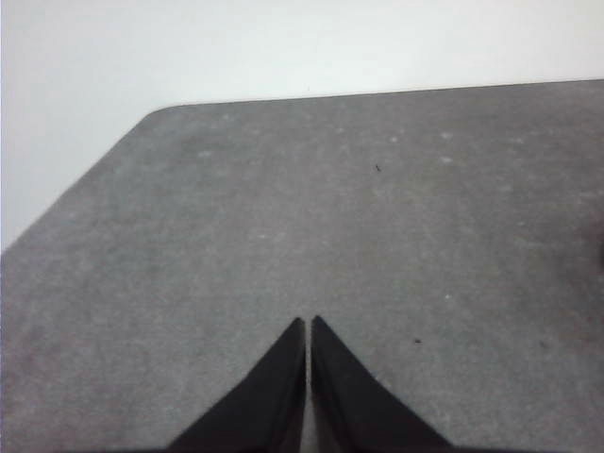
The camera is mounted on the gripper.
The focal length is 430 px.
From this vantage point, how far off is pixel (420,267)? Give it in mm. No need to be exact. Number only.
=> 324
Which object, pixel (142,437) or pixel (536,74), has more distance to the camera?
=> pixel (536,74)
How far does the camera sit from pixel (204,80)? Give it in mm. No need to be exact. Number only.
=> 683
What is the distance between pixel (528,170) and pixel (204,80), measured point to point? Give it in mm. No need to be exact. Number only.
=> 492
